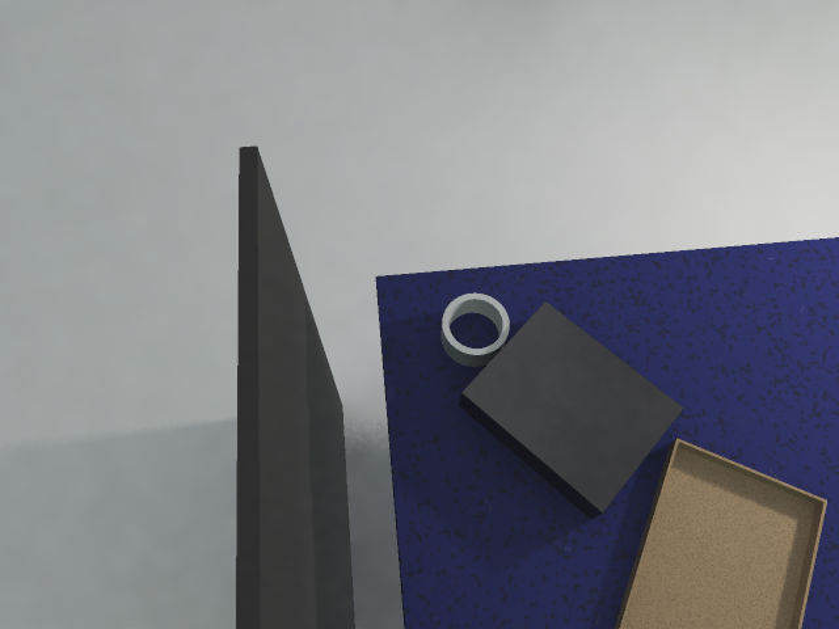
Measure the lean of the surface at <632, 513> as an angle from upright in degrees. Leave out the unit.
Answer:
90
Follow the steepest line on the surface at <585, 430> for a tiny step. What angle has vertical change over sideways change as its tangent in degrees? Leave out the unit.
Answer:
0
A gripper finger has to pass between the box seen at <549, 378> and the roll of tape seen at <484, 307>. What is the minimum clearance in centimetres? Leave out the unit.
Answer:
0.6
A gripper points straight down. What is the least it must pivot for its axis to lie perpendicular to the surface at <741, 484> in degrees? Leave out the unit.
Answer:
0
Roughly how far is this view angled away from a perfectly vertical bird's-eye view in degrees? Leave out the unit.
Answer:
24
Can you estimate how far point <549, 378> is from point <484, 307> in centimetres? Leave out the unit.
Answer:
14.8
